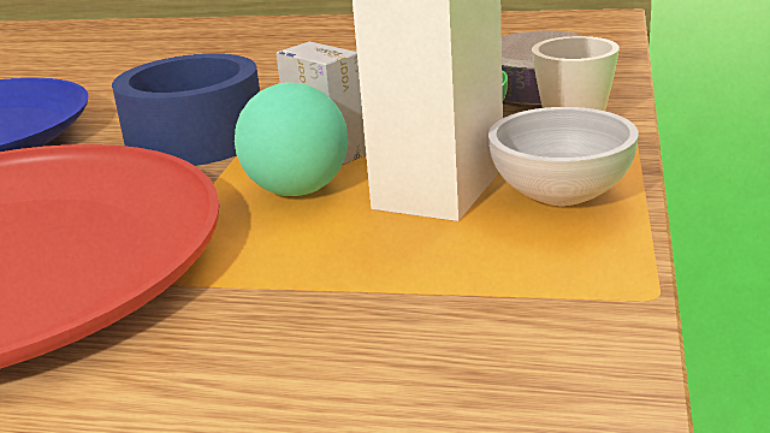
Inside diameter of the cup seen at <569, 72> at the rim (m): 0.048
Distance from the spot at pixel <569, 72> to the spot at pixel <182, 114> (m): 0.248
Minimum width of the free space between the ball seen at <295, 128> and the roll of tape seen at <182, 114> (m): 0.046
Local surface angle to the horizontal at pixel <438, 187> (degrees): 90
